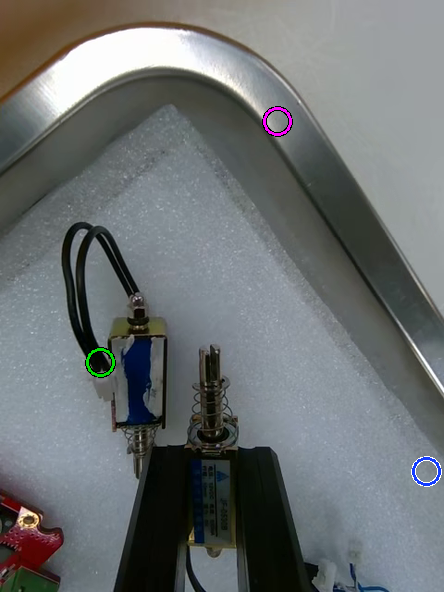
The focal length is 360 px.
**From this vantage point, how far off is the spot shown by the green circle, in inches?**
3.9 in

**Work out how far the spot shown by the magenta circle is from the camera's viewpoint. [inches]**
3.2 in

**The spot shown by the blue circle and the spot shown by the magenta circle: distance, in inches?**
5.4 in

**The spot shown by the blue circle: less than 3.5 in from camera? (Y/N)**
N

